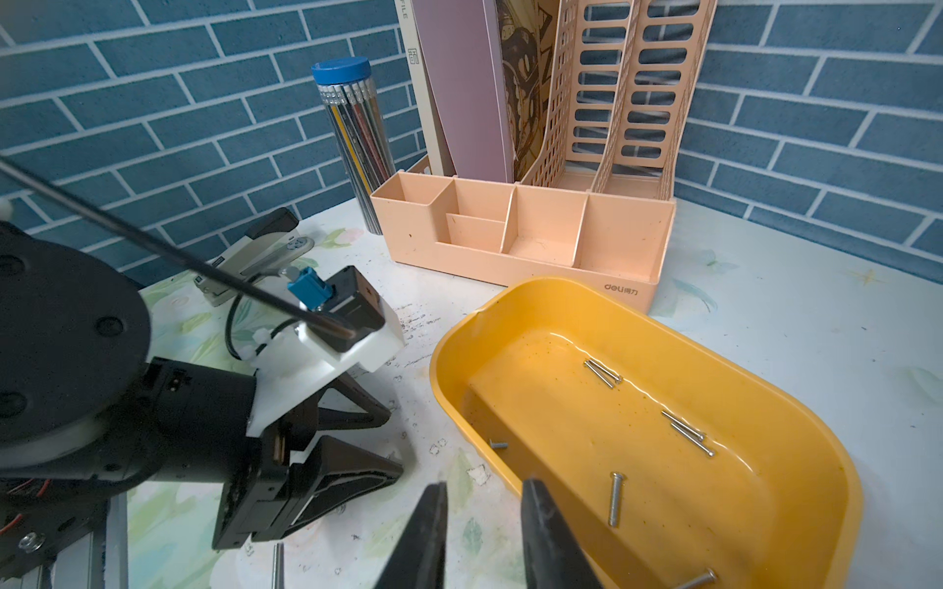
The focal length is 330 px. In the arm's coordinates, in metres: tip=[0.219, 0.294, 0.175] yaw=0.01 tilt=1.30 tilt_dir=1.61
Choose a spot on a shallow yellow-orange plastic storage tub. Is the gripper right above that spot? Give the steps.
Shallow yellow-orange plastic storage tub: pixel (754, 514)
Spot straight below the gripper: below the image
Offset right in the image ~ 0.175 m
Offset up in the image ~ 0.045 m
Image right, in the arm's axes = (cos(yaw), sin(yaw)) = (cos(0.01), sin(0.01)) = (1.000, 0.010)
Image up, in the arm's axes = (-sin(yaw), cos(yaw)) = (-0.010, 1.000)
Move = offset right * image right + offset up * image up = 0.175 * (1.000, 0.010) + 0.045 * (-0.010, 1.000) = (0.175, 0.047) m
Goal = tip + move = (0.219, 0.294) + (0.175, 0.047) = (0.394, 0.341) m
Length of the move = sqrt(0.175**2 + 0.047**2) = 0.181 m
Lined up (within 0.02 m)? 0.181 >= 0.02, so no
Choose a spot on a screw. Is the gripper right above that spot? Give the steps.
Screw: pixel (617, 475)
Spot straight below the gripper: below the image
Offset right in the image ~ 0.090 m
Offset up in the image ~ 0.069 m
Image right, in the arm's axes = (cos(yaw), sin(yaw)) = (cos(0.01), sin(0.01)) = (1.000, 0.010)
Image up, in the arm's axes = (-sin(yaw), cos(yaw)) = (-0.010, 1.000)
Move = offset right * image right + offset up * image up = 0.090 * (1.000, 0.010) + 0.069 * (-0.010, 1.000) = (0.089, 0.070) m
Goal = tip + move = (0.219, 0.294) + (0.089, 0.070) = (0.308, 0.364) m
Length of the move = sqrt(0.089**2 + 0.070**2) = 0.113 m
Lined up (within 0.02 m)? 0.113 >= 0.02, so no
